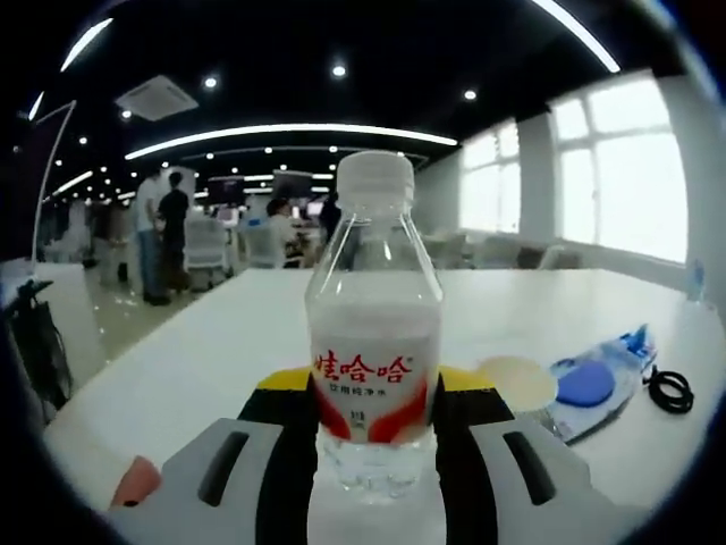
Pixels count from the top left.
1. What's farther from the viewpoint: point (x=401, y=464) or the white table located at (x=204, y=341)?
the white table located at (x=204, y=341)
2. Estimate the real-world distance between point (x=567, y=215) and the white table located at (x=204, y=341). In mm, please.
approximately 3043 mm
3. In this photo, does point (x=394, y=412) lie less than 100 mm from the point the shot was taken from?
yep
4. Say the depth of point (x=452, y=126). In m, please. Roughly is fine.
approximately 3.70 m
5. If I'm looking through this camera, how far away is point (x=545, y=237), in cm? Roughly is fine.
approximately 234 cm
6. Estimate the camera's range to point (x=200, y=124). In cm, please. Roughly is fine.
approximately 277 cm
